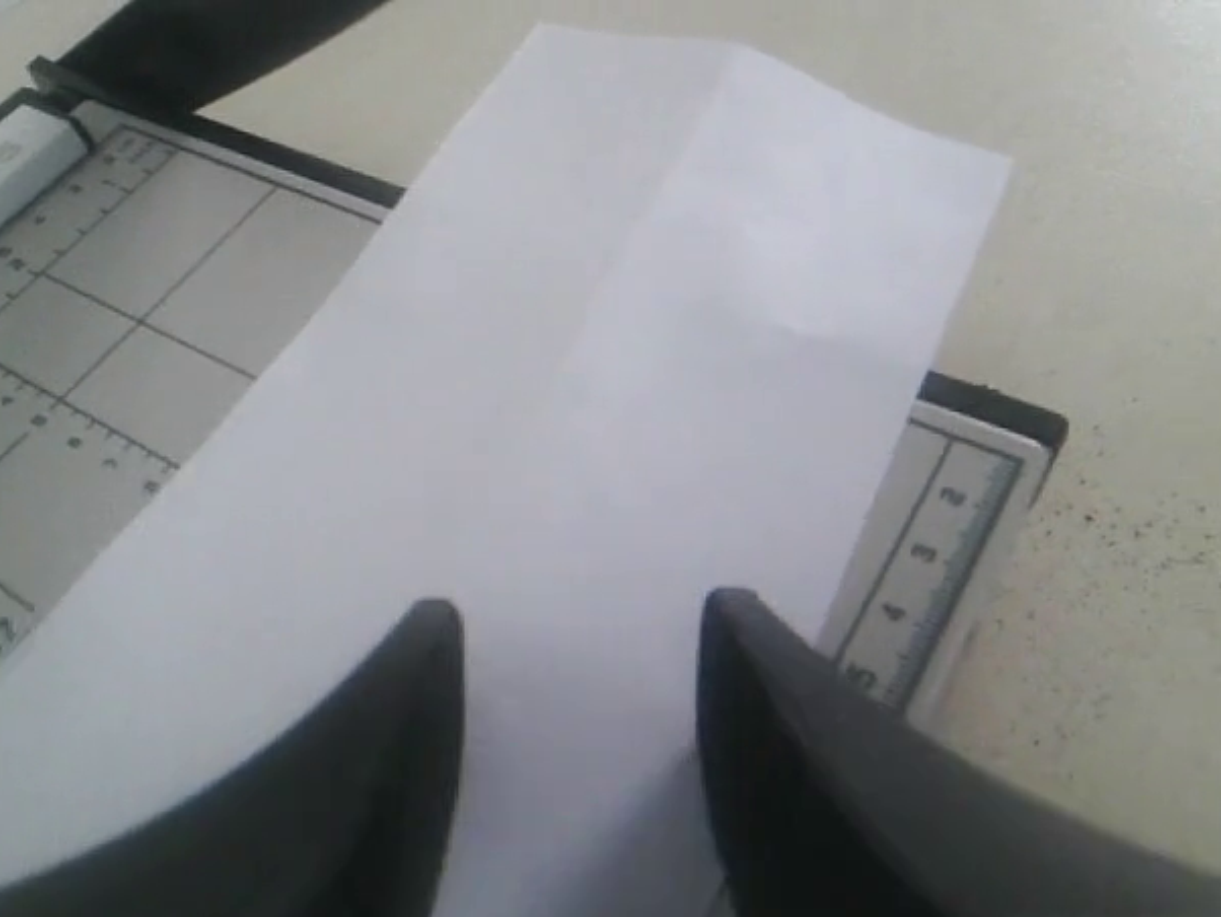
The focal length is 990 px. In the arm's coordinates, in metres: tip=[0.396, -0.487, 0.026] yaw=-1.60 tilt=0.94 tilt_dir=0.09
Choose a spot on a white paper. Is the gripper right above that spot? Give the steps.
White paper: pixel (607, 406)
Where the gripper would land: (602, 720)
Error right in the image ≈ 0.001 m
Error up in the image ≈ 0.051 m
Image right, in the arm's axes = (cos(yaw), sin(yaw)) = (cos(-1.60), sin(-1.60)) = (-0.029, -1.000)
Image up, in the arm's axes = (-sin(yaw), cos(yaw)) = (1.000, -0.029)
Move = error right × image right + error up × image up = 0.001 × (-0.029, -1.000) + 0.051 × (1.000, -0.029) = (0.051, -0.002) m
Goal = tip + move = (0.396, -0.487) + (0.051, -0.002) = (0.447, -0.489) m
Length of the move = √(0.051² + (-0.002)²) = 0.051 m
Lined up (within 0.02 m)? 0.051 ≥ 0.02, so no
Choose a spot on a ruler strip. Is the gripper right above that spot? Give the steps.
Ruler strip: pixel (931, 571)
Where the gripper would land: (602, 720)
Error right in the image ≈ 0.044 m
Error up in the image ≈ 0.022 m
Image right, in the arm's axes = (cos(yaw), sin(yaw)) = (cos(-1.60), sin(-1.60)) = (-0.029, -1.000)
Image up, in the arm's axes = (-sin(yaw), cos(yaw)) = (1.000, -0.029)
Move = error right × image right + error up × image up = 0.044 × (-0.029, -1.000) + 0.022 × (1.000, -0.029) = (0.021, -0.045) m
Goal = tip + move = (0.396, -0.487) + (0.021, -0.045) = (0.417, -0.532) m
Length of the move = √(0.021² + (-0.045)²) = 0.050 m
Lined up (within 0.02 m)? 0.050 ≥ 0.02, so no
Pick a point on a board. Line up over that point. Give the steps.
Board: pixel (122, 305)
Where the gripper would land: (602, 720)
Error right in the image ≈ -0.094 m
Error up in the image ≈ 0.089 m
Image right, in the arm's axes = (cos(yaw), sin(yaw)) = (cos(-1.60), sin(-1.60)) = (-0.029, -1.000)
Image up, in the arm's axes = (-sin(yaw), cos(yaw)) = (1.000, -0.029)
Move = error right × image right + error up × image up = -0.094 × (-0.029, -1.000) + 0.089 × (1.000, -0.029) = (0.092, 0.091) m
Goal = tip + move = (0.396, -0.487) + (0.092, 0.091) = (0.488, -0.396) m
Length of the move = √(0.092² + 0.091²) = 0.129 m
Lined up already (within 0.02 m)? 0.129 ≥ 0.02, so no
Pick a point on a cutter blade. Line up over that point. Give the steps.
Cutter blade: pixel (224, 31)
Where the gripper would land: (602, 720)
Error right in the image ≈ -0.067 m
Error up in the image ≈ 0.126 m
Image right, in the arm's axes = (cos(yaw), sin(yaw)) = (cos(-1.60), sin(-1.60)) = (-0.029, -1.000)
Image up, in the arm's axes = (-sin(yaw), cos(yaw)) = (1.000, -0.029)
Move = error right × image right + error up × image up = -0.067 × (-0.029, -1.000) + 0.126 × (1.000, -0.029) = (0.128, 0.063) m
Goal = tip + move = (0.396, -0.487) + (0.128, 0.063) = (0.524, -0.424) m
Length of the move = √(0.128² + 0.063²) = 0.143 m
Lined up already (within 0.02 m)? 0.143 ≥ 0.02, so no
